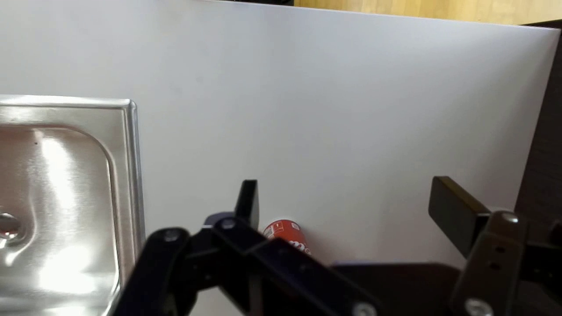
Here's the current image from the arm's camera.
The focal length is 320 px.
<question>For this image, is the spot at (253, 163) less than 76 cm away from the camera? (Y/N)</question>
<answer>Y</answer>
<question>The spot at (194, 248) is how far from the camera?</question>
<answer>11.2 cm</answer>
<question>Distance of the spot at (382, 260) from the lens?</question>
<answer>45.9 cm</answer>
